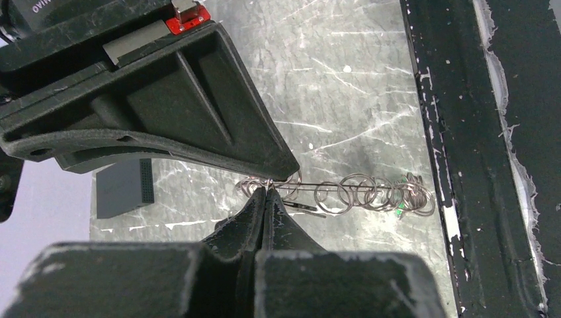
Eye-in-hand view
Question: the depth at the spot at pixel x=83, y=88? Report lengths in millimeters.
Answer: 110 millimetres.

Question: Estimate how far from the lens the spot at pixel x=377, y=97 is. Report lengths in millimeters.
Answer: 334 millimetres.

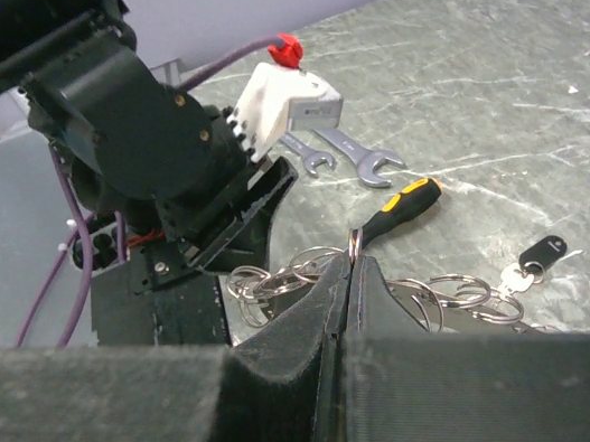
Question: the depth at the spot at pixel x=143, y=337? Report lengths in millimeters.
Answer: 477 millimetres.

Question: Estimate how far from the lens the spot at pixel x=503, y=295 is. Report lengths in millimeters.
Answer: 393 millimetres.

